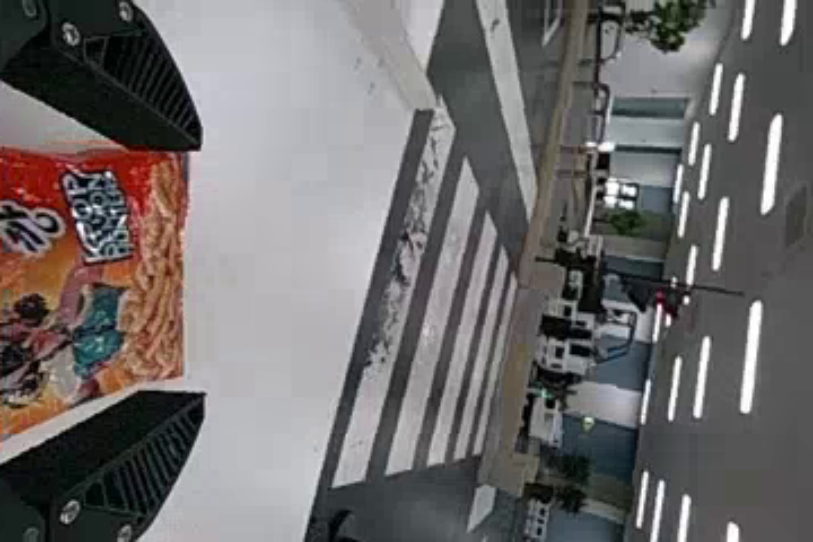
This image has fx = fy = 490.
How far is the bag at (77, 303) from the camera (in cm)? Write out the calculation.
Physical size ≈ 14.6 cm
Opposite edges: (76, 406), (79, 151)
Apparent size = √((79 − 76)² + (406 − 151)²) = 255 px
Distance from the camera = focal length × physical size ÷ apparent size = 490 × 14.6 ÷ 255 = 28.1 cm
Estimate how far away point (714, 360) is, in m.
6.902
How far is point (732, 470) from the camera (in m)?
5.321
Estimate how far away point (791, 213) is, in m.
4.950
